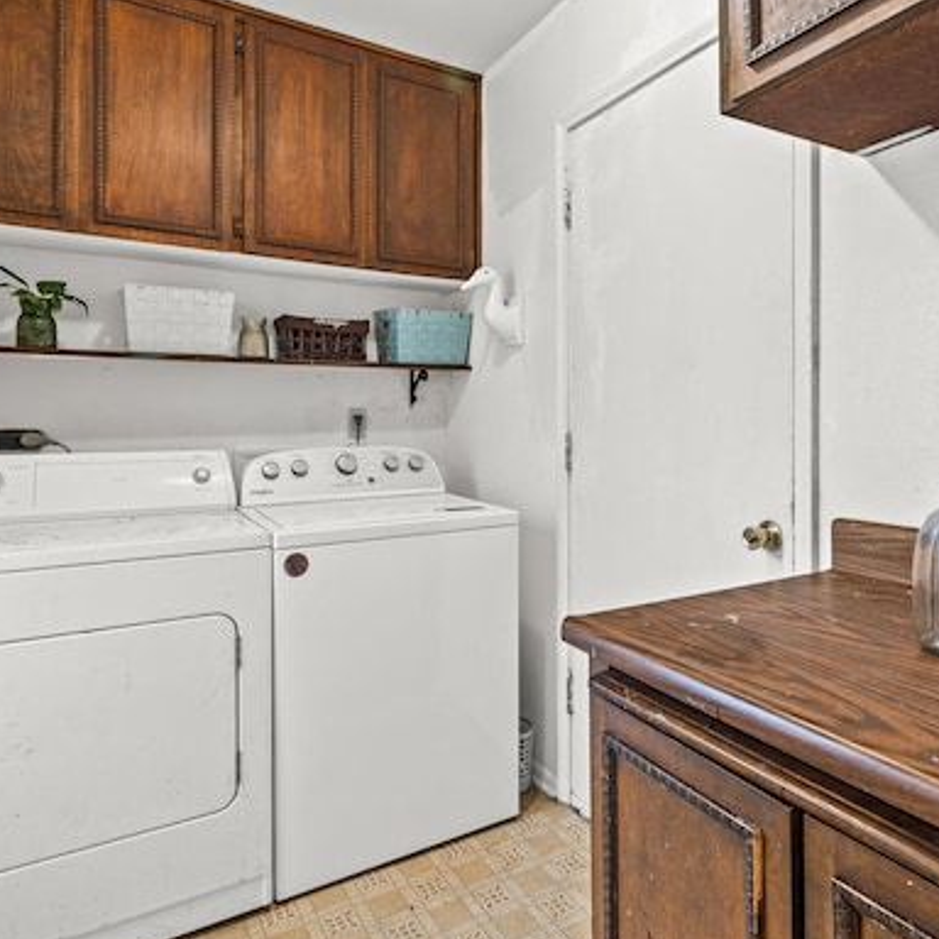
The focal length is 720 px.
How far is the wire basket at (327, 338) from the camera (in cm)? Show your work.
Endpoints: (274, 337), (368, 343)
True size ~ 31.7 cm
Size in pixels = sqrt((368 - 274)**2 + (343 - 337)**2) = 94 px
Depth = focal length * true size / size in pixels = 720 * 31.7 / 94 = 242.8 cm
